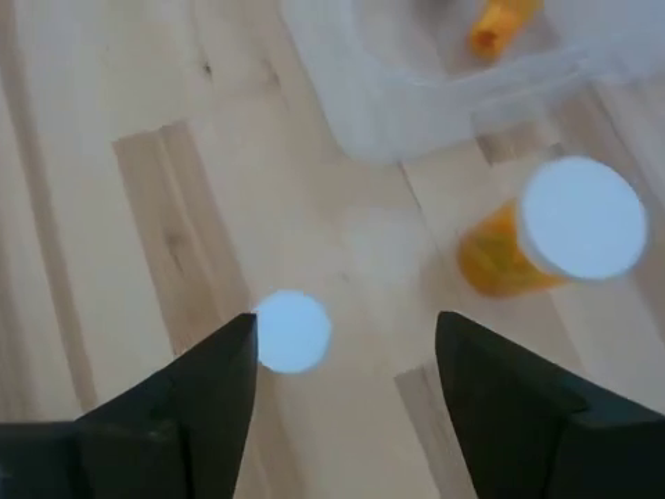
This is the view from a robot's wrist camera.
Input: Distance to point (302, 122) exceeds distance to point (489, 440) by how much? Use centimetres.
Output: 14.6 cm.
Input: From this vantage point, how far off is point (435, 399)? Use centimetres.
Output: 20.3 cm.
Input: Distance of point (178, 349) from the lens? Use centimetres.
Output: 19.1 cm.
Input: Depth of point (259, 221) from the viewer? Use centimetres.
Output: 21.2 cm.
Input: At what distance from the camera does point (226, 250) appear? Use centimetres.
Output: 20.6 cm.
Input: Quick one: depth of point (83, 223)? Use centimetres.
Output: 19.8 cm.
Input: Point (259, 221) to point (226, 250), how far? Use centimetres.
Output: 2.1 cm.
